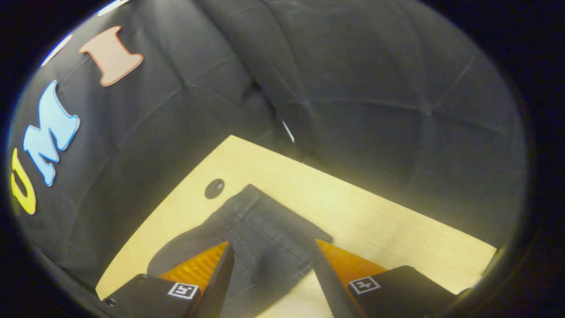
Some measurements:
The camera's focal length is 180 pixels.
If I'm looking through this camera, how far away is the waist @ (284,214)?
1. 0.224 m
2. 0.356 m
1.
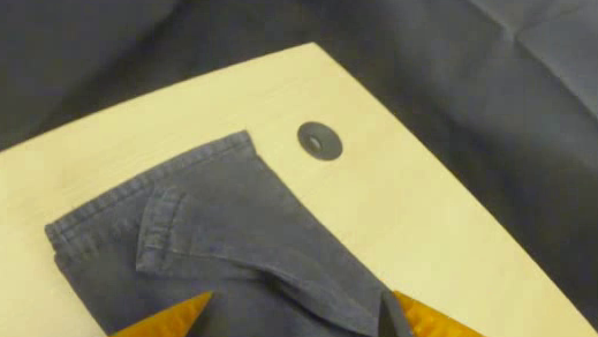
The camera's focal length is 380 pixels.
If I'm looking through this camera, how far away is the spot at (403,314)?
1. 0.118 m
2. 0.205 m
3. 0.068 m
1.
